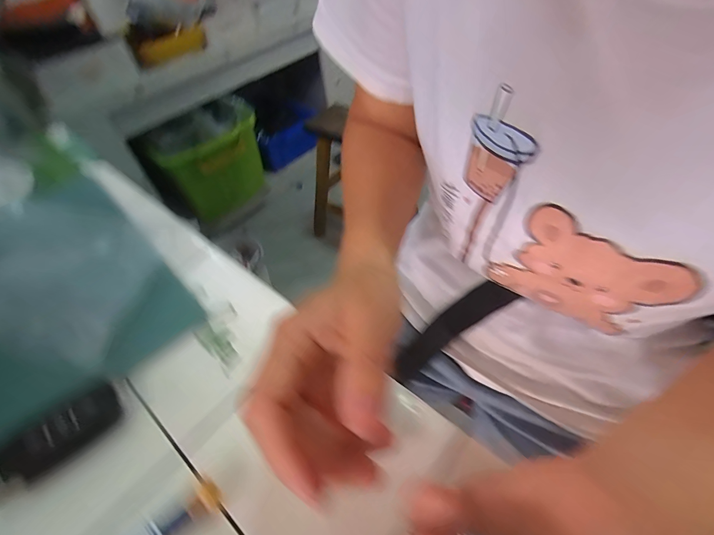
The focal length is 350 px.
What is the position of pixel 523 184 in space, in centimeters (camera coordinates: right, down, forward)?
(9.6, -4.8, 19.9)

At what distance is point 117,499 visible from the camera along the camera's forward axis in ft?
0.58

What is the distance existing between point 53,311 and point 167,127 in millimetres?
1030

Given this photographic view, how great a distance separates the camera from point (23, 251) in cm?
30.4

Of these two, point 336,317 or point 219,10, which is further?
point 219,10

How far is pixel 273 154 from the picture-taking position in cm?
139.0

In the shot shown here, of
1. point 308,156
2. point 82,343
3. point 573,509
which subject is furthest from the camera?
point 308,156

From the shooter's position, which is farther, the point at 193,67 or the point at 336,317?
the point at 193,67

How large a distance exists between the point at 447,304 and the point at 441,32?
23.0 cm

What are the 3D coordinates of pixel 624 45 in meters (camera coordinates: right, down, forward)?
(0.118, -0.098, 0.153)

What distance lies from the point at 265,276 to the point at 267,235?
1.038 ft

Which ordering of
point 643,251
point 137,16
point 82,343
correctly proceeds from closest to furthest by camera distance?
point 643,251 → point 82,343 → point 137,16

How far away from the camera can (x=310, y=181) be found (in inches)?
61.94

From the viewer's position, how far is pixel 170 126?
1.10 m

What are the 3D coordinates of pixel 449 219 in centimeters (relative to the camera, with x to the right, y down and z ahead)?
(7.0, -3.7, 26.6)

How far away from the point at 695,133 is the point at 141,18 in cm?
138.4

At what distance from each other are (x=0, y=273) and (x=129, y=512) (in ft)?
0.82

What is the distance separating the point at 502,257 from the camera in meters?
0.25

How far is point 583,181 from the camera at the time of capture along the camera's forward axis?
0.18m

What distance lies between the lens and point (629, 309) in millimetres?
209

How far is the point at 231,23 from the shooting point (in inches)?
45.01

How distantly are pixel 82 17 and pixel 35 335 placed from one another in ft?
4.73

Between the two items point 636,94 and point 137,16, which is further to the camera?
point 137,16
